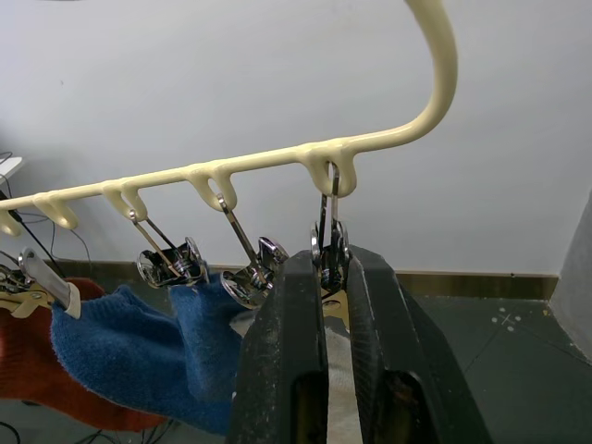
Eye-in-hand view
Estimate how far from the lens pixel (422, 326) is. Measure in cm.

6.8 centimeters.

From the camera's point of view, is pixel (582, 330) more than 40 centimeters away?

Yes.

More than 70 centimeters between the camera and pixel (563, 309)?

Yes.

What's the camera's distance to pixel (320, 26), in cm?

71.0 centimeters.

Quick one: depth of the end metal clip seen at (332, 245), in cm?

10.3 centimeters.

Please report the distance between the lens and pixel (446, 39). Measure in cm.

7.1 centimeters.

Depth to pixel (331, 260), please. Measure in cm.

10.2 centimeters.

